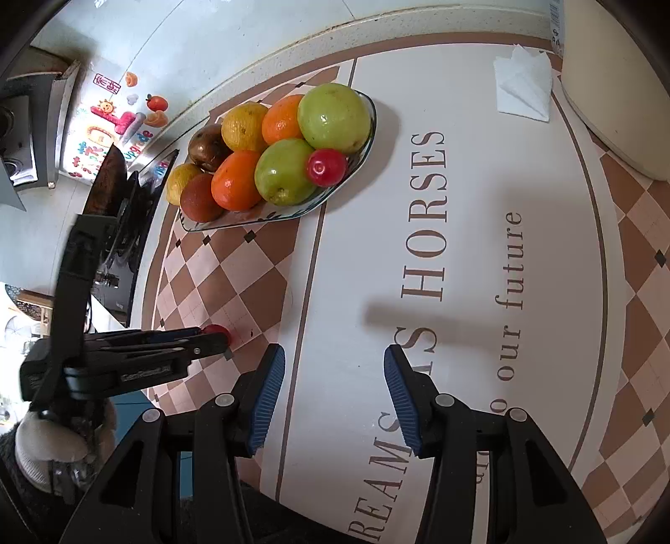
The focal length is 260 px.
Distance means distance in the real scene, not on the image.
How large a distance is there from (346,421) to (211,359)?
16.1 cm

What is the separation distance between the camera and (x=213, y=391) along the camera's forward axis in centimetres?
23.9

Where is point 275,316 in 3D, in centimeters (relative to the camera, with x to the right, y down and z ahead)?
(-4.9, 2.7, 21.7)

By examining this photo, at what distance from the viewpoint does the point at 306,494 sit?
168 mm

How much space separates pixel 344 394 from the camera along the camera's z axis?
17.5cm

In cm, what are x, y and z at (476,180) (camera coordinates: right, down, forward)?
(10.4, -7.6, 15.8)

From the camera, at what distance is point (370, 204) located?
0.642 ft

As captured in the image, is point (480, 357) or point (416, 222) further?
point (416, 222)

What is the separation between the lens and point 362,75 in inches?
9.24

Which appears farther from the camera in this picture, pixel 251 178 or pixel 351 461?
pixel 251 178

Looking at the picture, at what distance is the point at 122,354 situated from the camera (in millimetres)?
102

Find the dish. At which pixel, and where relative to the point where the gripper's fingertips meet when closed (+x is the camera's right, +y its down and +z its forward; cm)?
[364, 154], offset (2.1, -13.1, 4.2)

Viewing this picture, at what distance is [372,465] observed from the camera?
153 mm

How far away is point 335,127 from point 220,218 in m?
0.172

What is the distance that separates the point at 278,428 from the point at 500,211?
242 millimetres

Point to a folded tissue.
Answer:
(524, 90)

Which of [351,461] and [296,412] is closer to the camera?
[351,461]

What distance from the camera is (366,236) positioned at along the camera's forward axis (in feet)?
0.629

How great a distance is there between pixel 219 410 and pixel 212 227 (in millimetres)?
237
